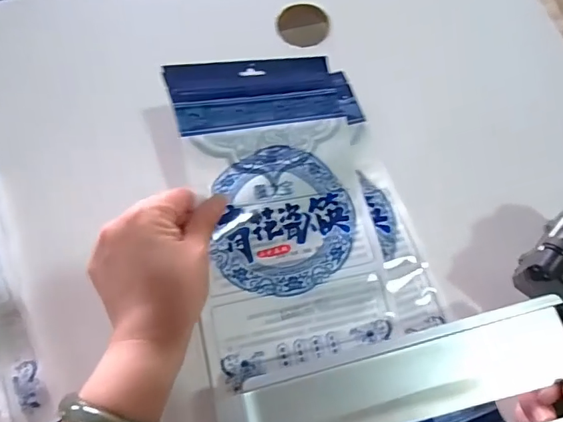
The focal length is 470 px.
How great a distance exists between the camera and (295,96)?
0.40m

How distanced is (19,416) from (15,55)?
0.32 m

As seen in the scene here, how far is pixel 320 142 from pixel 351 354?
0.18m

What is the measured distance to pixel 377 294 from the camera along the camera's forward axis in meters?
0.37

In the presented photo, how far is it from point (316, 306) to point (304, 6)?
12.21 inches

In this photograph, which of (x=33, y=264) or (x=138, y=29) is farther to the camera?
(x=138, y=29)

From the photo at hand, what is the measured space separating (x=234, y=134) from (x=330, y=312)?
0.519 ft

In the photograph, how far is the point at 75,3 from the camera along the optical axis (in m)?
0.48

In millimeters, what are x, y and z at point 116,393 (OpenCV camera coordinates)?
(-96, 107, 277)

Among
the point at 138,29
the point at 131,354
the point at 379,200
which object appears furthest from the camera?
the point at 138,29

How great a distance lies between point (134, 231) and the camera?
309 millimetres

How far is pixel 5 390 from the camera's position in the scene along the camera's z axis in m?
0.34

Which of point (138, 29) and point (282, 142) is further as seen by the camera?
point (138, 29)

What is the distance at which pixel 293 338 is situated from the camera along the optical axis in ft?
1.19

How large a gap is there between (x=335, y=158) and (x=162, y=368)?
22.0 cm

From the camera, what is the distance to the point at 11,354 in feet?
1.15

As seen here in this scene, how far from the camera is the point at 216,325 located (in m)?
0.36

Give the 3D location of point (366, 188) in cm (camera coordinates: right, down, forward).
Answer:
(7.4, -1.9, 40.8)

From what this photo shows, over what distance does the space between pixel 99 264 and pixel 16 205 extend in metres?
0.13

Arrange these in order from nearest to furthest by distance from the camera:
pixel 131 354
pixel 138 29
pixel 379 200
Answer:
pixel 131 354 → pixel 379 200 → pixel 138 29

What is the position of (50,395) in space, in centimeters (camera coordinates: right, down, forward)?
(-16.5, 13.2, 34.2)

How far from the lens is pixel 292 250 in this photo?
380mm

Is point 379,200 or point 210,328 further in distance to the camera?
point 379,200
